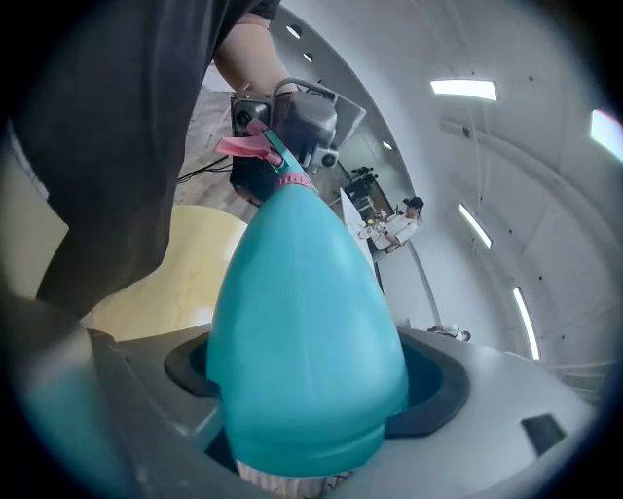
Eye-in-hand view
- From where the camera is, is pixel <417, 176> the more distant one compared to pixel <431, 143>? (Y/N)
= Y
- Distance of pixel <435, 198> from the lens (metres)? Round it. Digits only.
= 4.5
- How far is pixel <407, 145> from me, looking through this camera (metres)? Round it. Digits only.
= 3.6
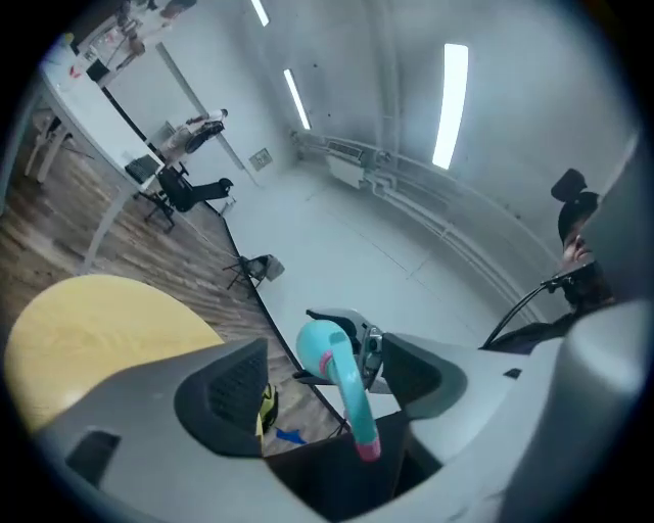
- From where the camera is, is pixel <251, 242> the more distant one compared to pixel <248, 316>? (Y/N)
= Y
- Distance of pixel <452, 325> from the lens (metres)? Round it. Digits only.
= 2.1
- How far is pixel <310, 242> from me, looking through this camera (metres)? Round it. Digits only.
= 3.4
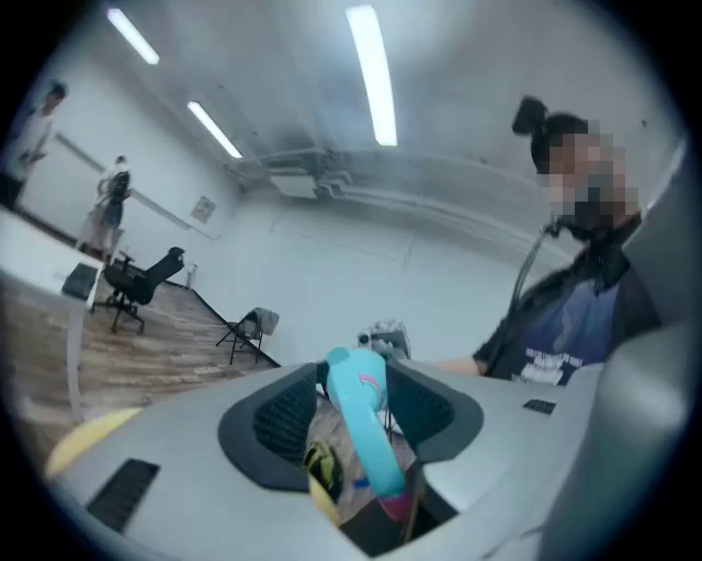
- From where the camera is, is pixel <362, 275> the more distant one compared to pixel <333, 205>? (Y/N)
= N
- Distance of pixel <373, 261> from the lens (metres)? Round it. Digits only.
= 2.9
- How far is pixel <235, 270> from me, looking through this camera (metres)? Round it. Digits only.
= 3.7
